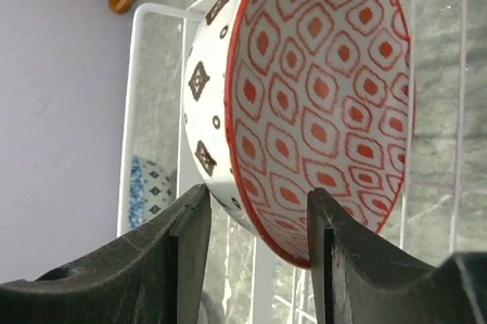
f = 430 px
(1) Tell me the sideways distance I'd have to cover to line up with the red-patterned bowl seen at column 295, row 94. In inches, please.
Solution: Right: 0.4 in
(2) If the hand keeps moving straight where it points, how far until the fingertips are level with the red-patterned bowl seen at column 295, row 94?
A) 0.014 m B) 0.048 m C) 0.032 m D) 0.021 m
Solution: B
